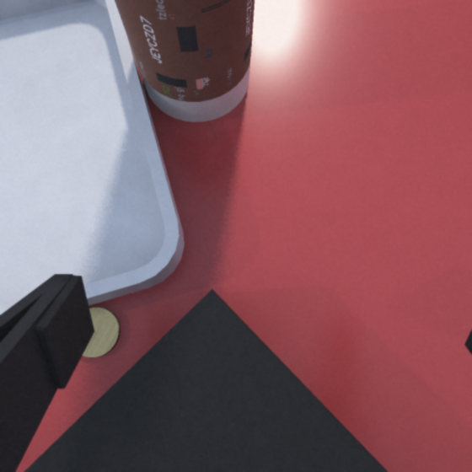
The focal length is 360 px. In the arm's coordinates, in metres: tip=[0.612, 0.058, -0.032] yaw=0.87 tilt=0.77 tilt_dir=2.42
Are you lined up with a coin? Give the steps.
Coin: pixel (103, 333)
Spot straight below the gripper: (261, 317)
Gap right in the image ≈ -0.061 m
Gap up in the image ≈ -0.008 m
Image right, in the arm's axes = (cos(yaw), sin(yaw)) = (cos(0.87), sin(0.87)) = (0.645, 0.764)
Image up, in the arm's axes = (-sin(yaw), cos(yaw)) = (-0.764, 0.645)
Move = gap right * image right + gap up * image up = -0.061 * (0.645, 0.764) + (-0.008) * (-0.764, 0.645) = (-0.033, -0.052) m
New position = tip + move = (0.612, 0.058) + (-0.033, -0.052) = (0.579, 0.006) m
Distance to move = sqrt((-0.033)^2 + (-0.052)^2) = 0.062 m
Lined up (within 0.02 m)? 0.062 >= 0.02, so no
